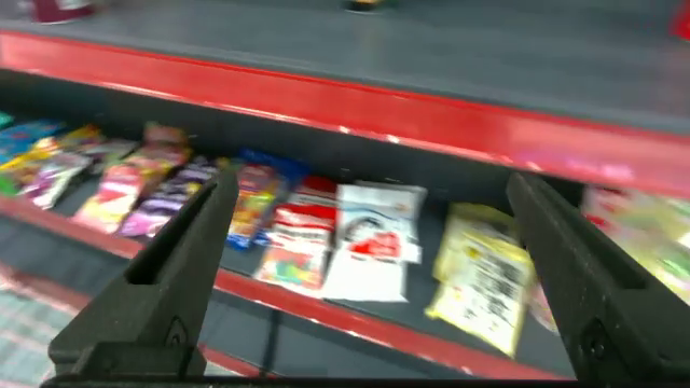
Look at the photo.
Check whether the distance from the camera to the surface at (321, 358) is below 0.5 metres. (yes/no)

no

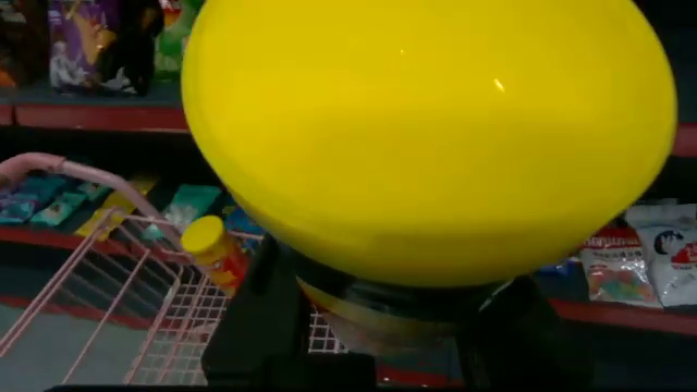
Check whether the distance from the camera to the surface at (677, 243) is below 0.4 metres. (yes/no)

no

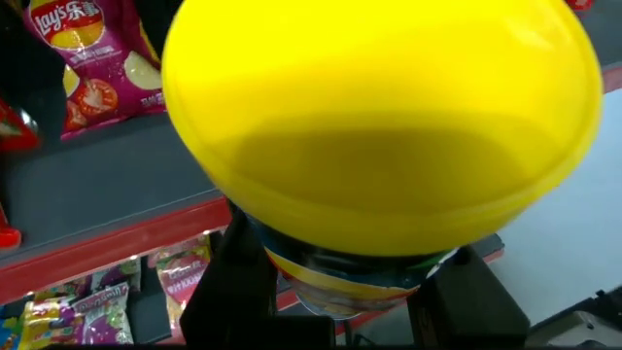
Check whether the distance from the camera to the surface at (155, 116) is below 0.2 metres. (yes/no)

no

